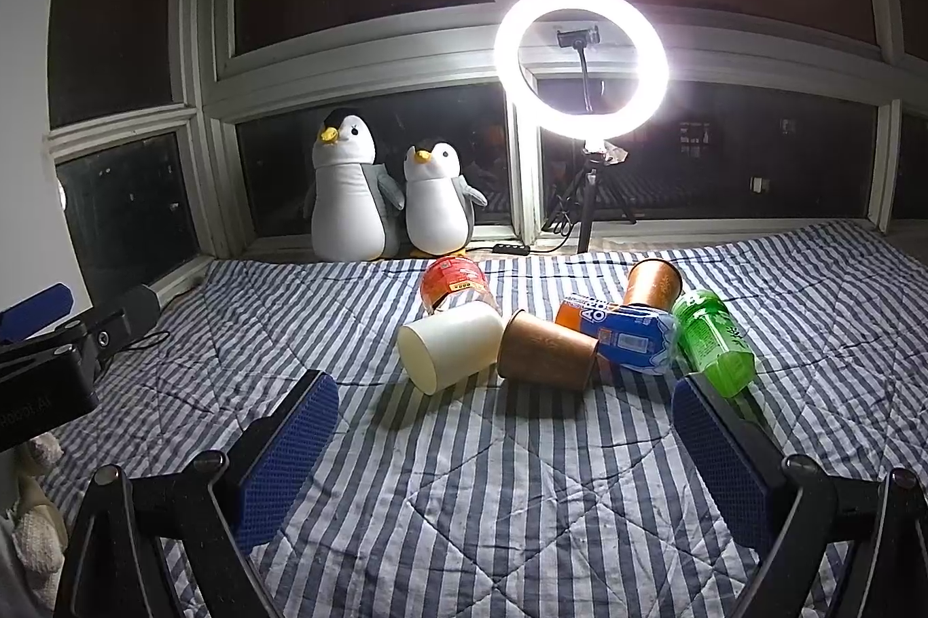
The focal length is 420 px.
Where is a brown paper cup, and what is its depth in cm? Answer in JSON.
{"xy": [541, 352], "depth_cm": 38.5}
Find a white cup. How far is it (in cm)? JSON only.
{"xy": [446, 346], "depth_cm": 39.2}
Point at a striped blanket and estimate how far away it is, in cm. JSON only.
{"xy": [484, 521], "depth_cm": 26.5}
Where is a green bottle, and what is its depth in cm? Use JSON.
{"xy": [710, 340], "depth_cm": 36.5}
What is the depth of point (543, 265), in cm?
68.5
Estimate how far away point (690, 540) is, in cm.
22.6
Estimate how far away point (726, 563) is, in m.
0.200
